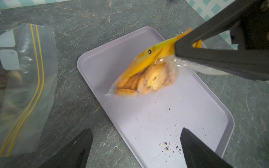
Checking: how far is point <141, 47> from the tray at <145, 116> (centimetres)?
19.2 cm
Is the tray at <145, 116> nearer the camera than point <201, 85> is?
Yes
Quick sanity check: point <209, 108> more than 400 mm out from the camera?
No
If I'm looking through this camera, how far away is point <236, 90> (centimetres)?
32.9 cm
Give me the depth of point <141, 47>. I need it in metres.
0.295 m
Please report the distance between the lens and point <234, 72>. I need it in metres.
0.082 m
